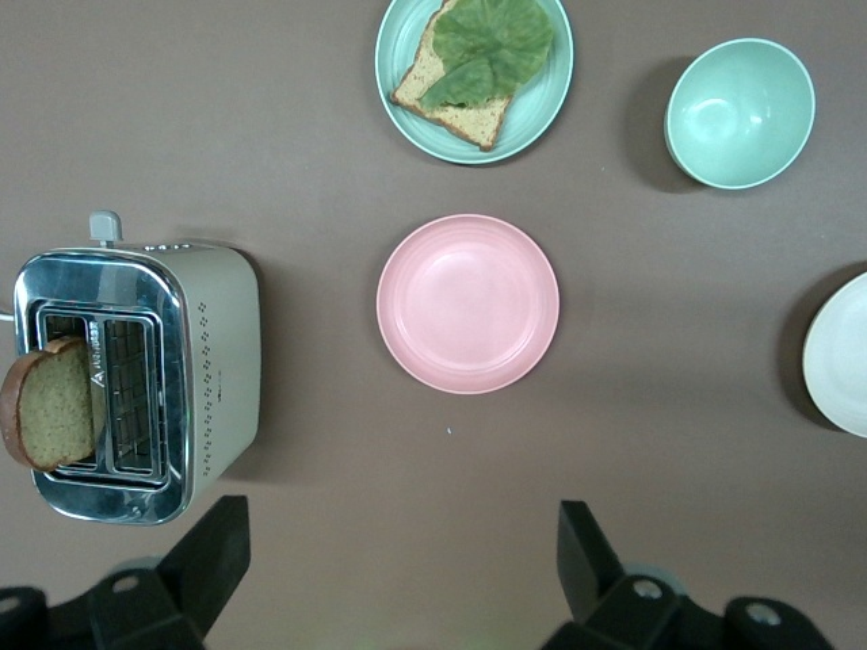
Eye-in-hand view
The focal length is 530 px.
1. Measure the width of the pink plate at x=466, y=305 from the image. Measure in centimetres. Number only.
20.2
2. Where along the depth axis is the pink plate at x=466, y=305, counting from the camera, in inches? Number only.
23.4
